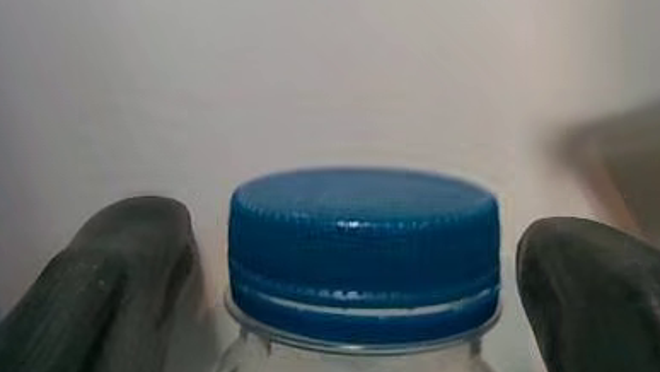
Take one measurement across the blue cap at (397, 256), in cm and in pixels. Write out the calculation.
Actual size ≈ 3.4 cm
Edge pixels: (229, 256), (498, 256)
Size in pixels = 498 − 229 = 269 px
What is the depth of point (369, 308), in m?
0.076
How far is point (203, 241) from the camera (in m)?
0.113
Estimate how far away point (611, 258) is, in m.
0.079
